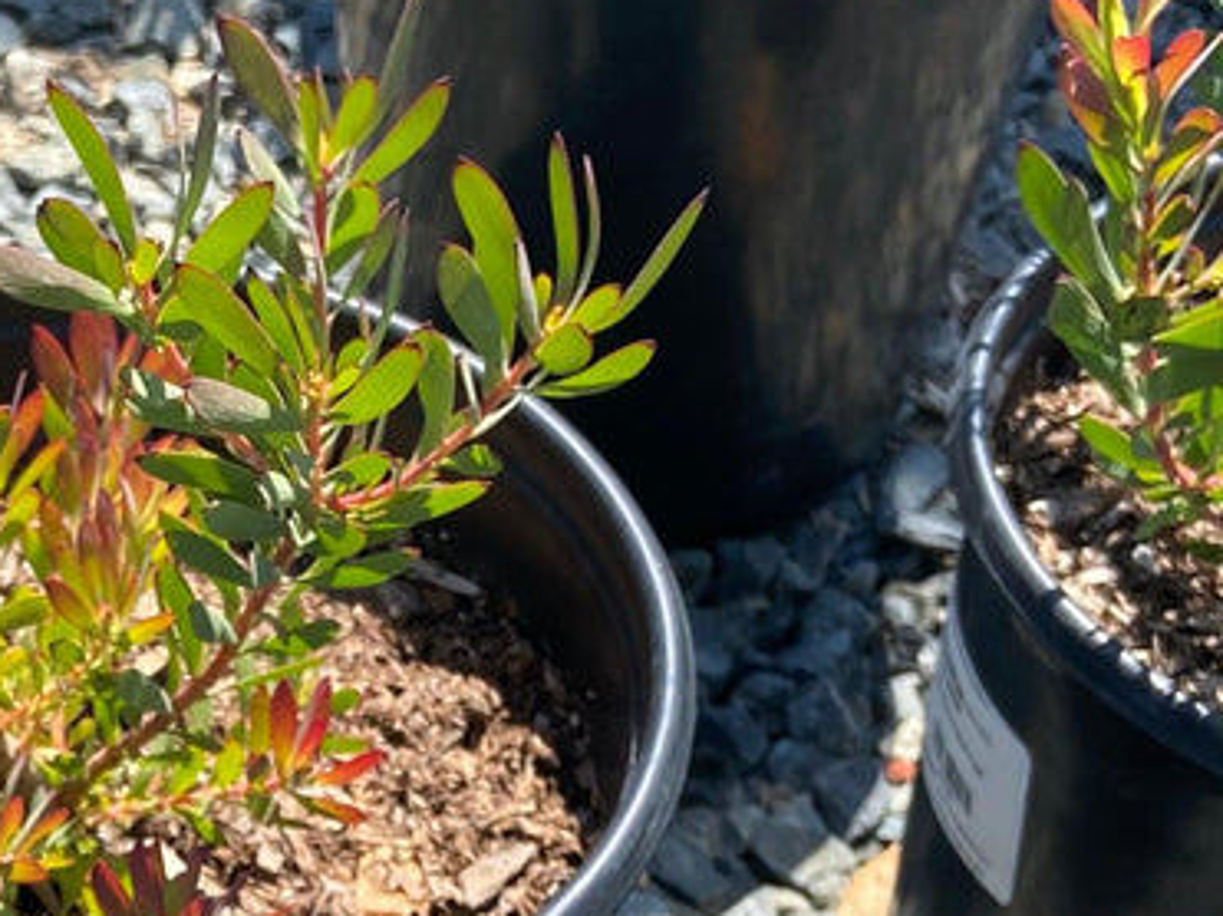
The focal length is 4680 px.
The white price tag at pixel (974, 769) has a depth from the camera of 1032 millimeters.
